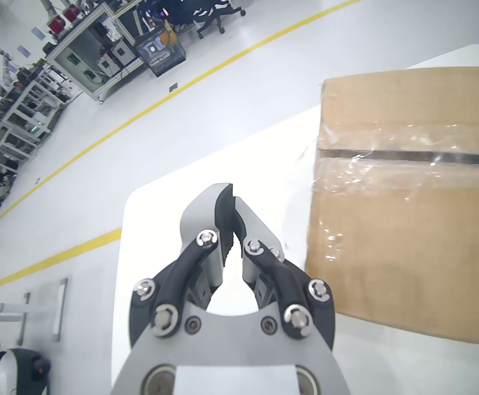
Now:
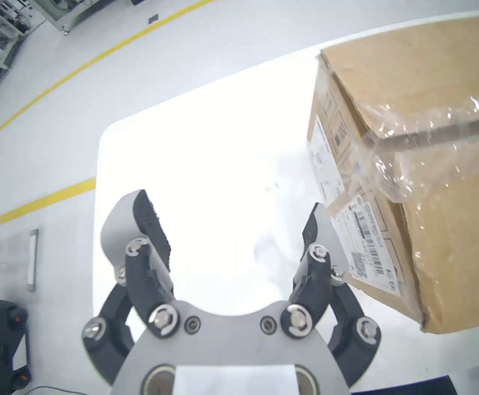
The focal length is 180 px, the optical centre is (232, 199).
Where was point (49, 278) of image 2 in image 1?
[73, 329]
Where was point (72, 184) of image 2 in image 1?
[101, 234]
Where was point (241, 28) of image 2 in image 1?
[247, 88]
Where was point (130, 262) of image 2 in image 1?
on the gripper
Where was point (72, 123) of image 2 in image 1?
[105, 179]
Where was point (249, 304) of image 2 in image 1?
hidden
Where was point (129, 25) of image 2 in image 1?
[153, 94]
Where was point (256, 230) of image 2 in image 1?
hidden
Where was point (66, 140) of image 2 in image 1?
[99, 194]
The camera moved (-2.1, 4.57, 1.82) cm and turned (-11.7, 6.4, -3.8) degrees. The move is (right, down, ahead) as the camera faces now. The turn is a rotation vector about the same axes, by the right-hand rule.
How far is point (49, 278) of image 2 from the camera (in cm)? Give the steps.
Match in image 1: (73, 329)
Lens distortion: too large to triangulate
Depth by eye ~ 119.6 cm
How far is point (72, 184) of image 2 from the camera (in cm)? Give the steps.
Match in image 1: (101, 234)
Lens distortion: too large to triangulate
Depth by eye ~ 135.6 cm
